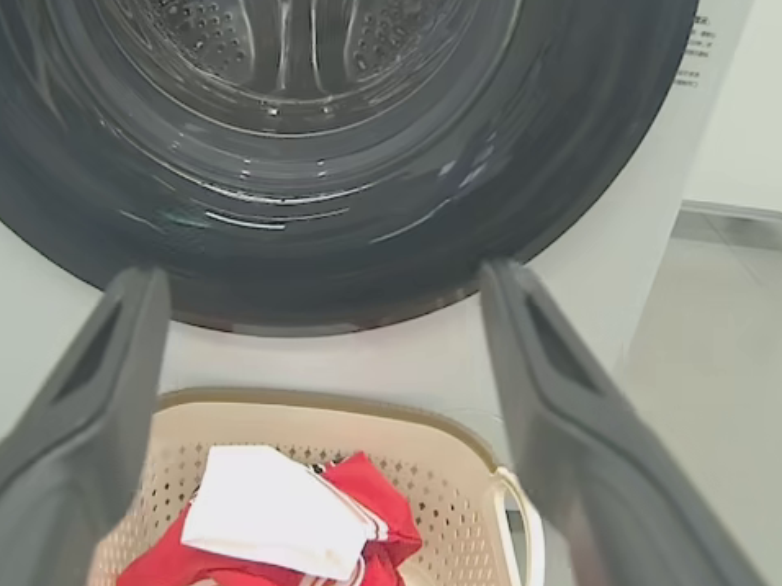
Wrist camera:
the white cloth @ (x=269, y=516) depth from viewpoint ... 53.1 cm.
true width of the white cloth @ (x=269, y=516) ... 7.1 cm.
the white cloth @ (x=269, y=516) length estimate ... 13.2 cm.
